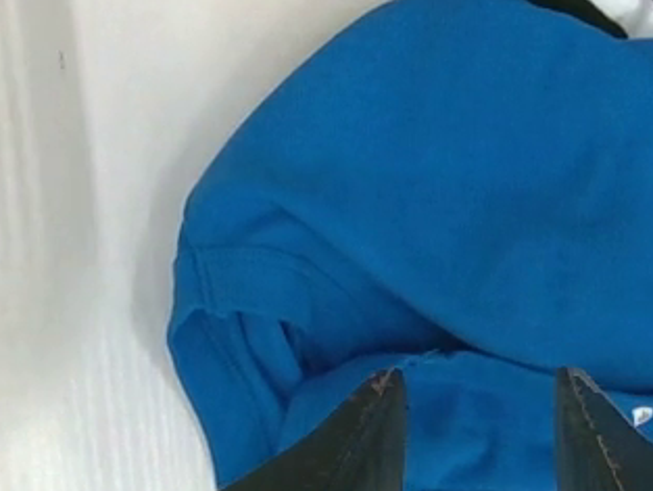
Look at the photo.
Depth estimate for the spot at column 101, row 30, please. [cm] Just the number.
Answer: 34.5
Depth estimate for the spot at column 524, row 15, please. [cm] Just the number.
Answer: 31.6
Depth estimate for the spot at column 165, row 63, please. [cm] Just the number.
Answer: 34.9
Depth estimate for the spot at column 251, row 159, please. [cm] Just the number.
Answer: 31.8
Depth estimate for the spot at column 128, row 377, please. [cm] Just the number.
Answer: 33.1
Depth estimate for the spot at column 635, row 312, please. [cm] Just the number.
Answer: 32.5
